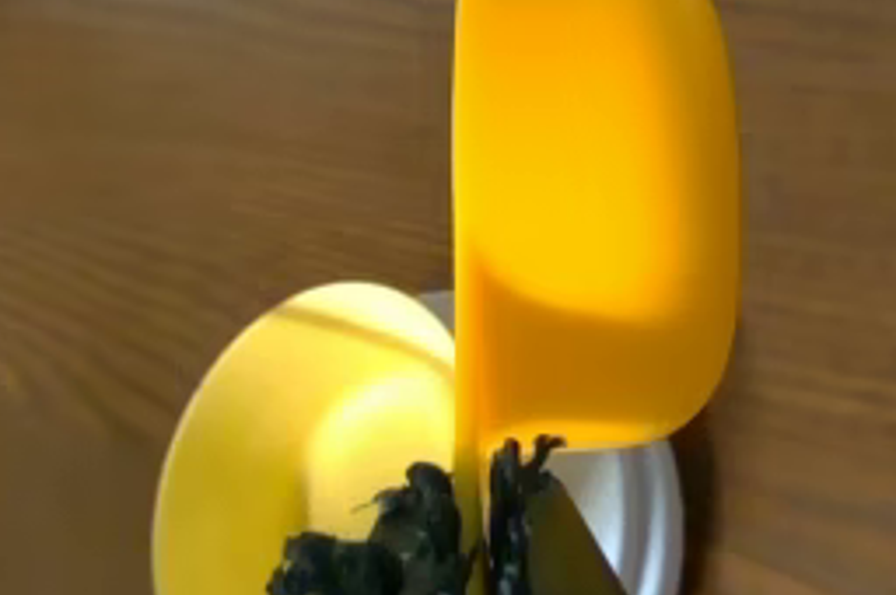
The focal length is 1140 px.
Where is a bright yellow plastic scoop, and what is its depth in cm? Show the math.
Pixel: (600, 190)
Opposite edges: (456, 189), (736, 189)
Span in pixels = 736 - 456 = 280 px
Actual span ≈ 2.6 cm
Depth = focal length × actual span / span in pixels = 1140 × 2.6 / 280 = 10.6 cm
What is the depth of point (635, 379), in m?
0.10
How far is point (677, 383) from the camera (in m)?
0.10
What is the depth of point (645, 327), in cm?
9.9
